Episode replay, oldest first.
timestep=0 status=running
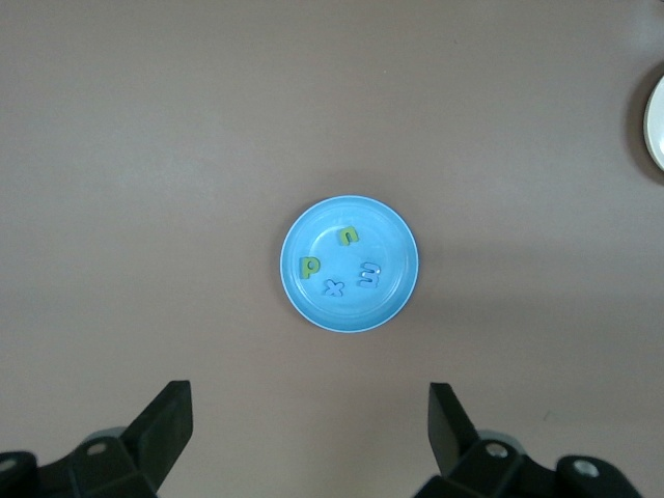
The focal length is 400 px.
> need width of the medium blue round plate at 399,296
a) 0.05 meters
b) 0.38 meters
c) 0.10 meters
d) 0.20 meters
d) 0.20 meters
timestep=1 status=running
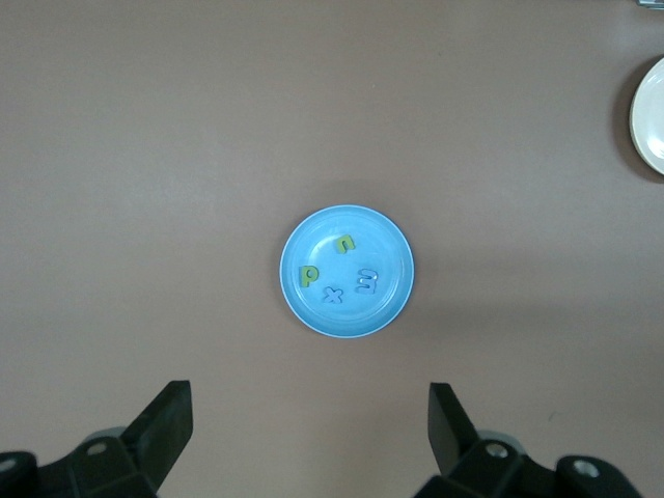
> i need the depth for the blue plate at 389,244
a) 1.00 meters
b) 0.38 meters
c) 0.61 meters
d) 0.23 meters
c) 0.61 meters
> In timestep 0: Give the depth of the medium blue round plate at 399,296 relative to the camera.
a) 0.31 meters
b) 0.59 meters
b) 0.59 meters
